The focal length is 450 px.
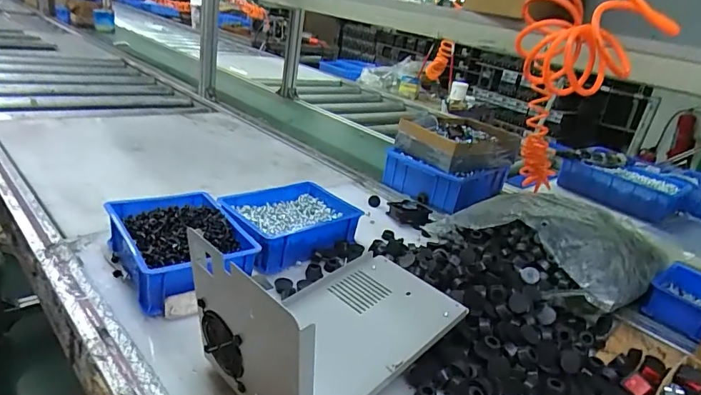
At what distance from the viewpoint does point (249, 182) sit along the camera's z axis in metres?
0.979

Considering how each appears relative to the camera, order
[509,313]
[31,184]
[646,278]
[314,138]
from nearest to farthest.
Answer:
[509,313]
[646,278]
[31,184]
[314,138]

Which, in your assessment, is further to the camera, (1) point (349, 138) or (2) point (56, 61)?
(2) point (56, 61)

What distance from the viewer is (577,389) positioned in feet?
1.649

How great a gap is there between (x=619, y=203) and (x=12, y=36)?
2.309 metres

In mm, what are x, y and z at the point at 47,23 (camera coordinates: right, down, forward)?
(-1552, -894, 2351)

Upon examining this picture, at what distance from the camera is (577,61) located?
65.1cm

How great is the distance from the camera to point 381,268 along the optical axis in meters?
0.613

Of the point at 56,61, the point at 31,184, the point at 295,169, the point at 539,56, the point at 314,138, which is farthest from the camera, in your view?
the point at 56,61

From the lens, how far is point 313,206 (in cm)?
79.3

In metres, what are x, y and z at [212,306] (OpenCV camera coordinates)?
(-0.125, 0.099, 0.413)

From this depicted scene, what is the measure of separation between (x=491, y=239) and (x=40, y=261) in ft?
2.100

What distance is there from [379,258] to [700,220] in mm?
1055

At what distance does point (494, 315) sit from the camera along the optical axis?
0.561 metres

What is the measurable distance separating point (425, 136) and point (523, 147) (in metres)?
0.342

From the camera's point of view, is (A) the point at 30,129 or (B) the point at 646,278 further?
(A) the point at 30,129

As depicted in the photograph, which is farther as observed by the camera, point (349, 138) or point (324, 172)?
point (349, 138)

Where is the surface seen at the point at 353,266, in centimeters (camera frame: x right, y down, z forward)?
(0.4, 9.3, 61.1)

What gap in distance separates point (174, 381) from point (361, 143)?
100.1cm

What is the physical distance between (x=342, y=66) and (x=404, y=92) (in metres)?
0.409

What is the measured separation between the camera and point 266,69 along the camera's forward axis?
2.660m

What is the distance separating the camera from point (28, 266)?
630 mm

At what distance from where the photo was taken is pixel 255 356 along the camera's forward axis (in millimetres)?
389
